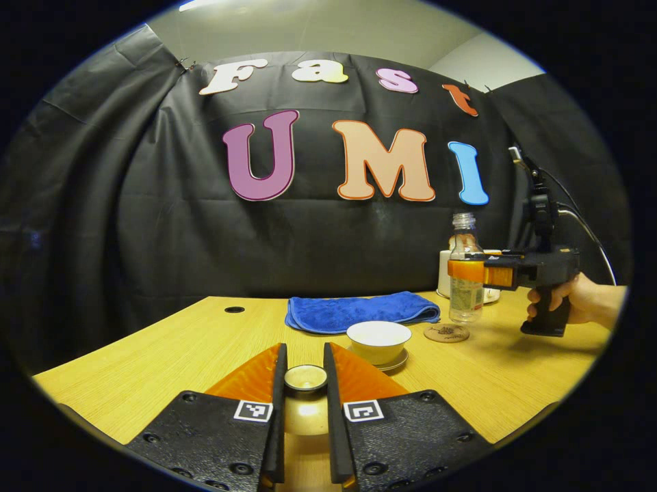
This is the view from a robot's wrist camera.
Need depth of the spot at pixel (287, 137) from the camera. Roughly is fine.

Approximately 523mm.

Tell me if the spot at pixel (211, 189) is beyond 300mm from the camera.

yes

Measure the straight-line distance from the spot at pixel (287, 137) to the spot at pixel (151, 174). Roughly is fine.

Approximately 449mm.

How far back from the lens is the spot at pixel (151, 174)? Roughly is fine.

Close to 486mm.

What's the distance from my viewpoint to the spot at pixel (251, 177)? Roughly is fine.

Maybe 598mm.

